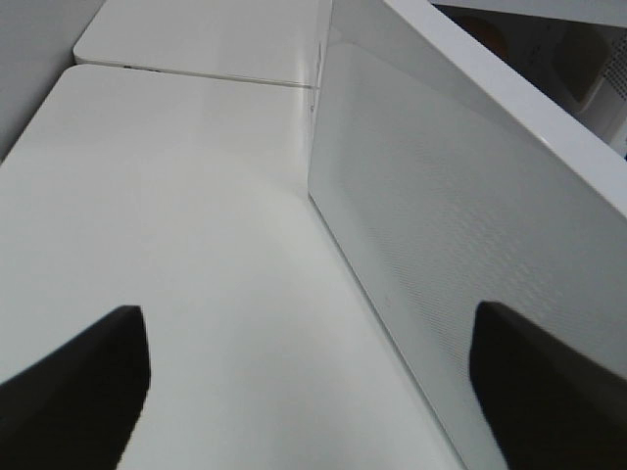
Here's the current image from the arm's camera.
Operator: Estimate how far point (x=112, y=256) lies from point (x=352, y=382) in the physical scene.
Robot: 9.7 inches.
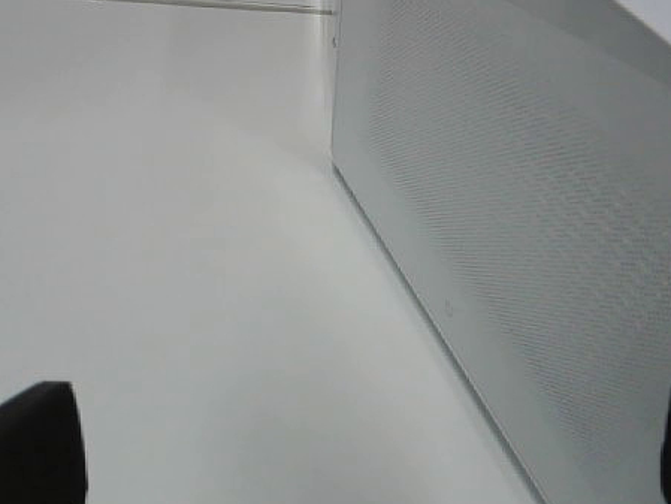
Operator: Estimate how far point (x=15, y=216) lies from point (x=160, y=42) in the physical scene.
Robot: 8.7 inches.
